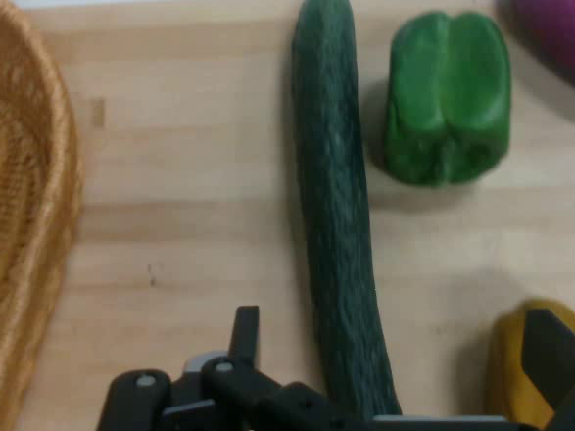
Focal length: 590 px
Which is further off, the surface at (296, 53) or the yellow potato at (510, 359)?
The surface at (296, 53) is deeper.

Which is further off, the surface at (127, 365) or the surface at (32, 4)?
The surface at (32, 4) is deeper.

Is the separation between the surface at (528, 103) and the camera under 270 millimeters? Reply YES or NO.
NO.

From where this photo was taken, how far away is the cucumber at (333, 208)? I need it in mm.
295 millimeters, roughly.

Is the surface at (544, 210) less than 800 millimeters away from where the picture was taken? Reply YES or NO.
YES.

